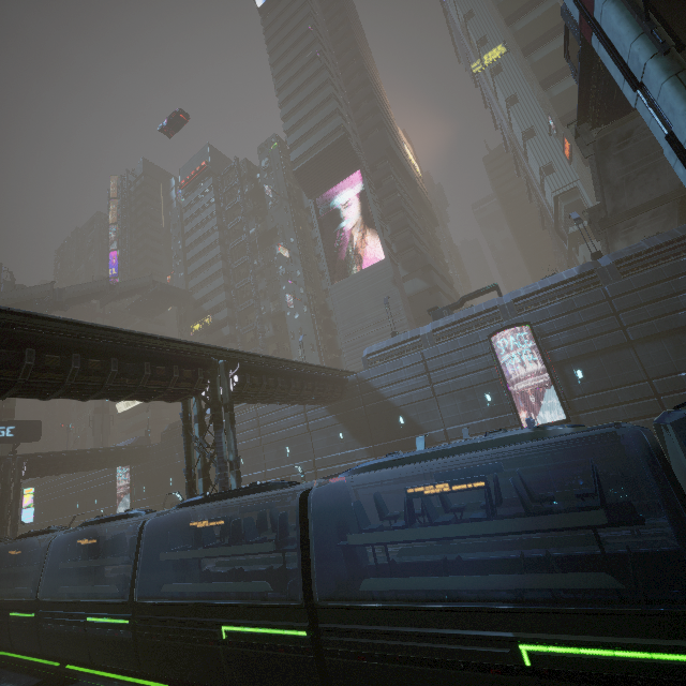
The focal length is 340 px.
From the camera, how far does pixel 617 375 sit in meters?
20.1

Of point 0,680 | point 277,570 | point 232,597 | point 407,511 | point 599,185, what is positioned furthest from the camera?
point 599,185

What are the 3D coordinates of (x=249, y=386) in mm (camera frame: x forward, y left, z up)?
(20281, 5546, -2567)

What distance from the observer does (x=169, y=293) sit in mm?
58375

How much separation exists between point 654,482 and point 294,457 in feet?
91.1

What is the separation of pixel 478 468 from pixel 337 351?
3935cm

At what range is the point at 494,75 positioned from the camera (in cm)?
4850

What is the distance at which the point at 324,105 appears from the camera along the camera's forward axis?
48.7m

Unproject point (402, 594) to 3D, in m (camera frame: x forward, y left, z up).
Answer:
(9.92, -1.72, -7.27)

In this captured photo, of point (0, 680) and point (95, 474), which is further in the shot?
point (95, 474)

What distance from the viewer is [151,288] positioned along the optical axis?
58562mm

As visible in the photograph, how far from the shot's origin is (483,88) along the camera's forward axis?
60.5 metres

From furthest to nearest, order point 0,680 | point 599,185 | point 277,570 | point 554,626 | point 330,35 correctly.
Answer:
point 330,35
point 599,185
point 0,680
point 277,570
point 554,626

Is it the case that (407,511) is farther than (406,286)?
No

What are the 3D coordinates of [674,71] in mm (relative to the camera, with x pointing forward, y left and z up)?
(9930, -9604, 7866)

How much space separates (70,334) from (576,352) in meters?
26.0

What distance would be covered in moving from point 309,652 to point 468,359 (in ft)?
65.3

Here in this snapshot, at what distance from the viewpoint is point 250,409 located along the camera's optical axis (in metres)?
36.1

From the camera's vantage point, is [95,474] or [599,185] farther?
[95,474]

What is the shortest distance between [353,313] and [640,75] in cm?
3416

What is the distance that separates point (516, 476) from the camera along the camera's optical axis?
72.2ft

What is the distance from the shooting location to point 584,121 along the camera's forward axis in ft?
66.2

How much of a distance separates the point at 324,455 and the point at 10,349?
22.9 metres
